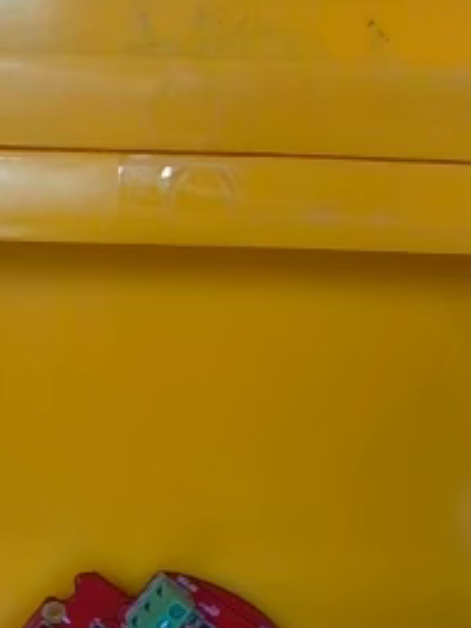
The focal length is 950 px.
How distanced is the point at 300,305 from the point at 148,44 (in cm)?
6.9

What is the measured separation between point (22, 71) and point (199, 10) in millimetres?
73

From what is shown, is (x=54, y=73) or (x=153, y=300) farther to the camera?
(x=153, y=300)

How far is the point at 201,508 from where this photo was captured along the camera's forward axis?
240mm

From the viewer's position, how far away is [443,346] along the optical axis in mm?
238

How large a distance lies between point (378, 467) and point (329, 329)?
0.125 feet

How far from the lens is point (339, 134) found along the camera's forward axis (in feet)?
0.54

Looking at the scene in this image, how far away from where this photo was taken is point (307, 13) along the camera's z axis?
0.23 metres

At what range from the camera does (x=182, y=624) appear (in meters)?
0.23

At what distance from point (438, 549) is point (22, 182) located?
148 mm

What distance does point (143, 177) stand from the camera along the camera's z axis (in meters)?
0.16

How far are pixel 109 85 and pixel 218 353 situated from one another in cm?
8.7

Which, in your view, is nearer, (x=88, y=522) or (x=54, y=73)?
(x=54, y=73)

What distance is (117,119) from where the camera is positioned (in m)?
0.16

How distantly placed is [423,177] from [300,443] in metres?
0.09

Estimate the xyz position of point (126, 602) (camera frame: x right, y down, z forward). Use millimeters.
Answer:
(-28, 75, 238)

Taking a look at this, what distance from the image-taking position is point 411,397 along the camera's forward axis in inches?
9.42

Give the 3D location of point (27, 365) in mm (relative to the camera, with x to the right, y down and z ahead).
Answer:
(-51, 13, 231)

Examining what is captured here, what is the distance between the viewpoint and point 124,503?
9.37 inches

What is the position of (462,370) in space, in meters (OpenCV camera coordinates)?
(0.056, 0.015, 0.239)

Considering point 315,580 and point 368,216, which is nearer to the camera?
point 368,216
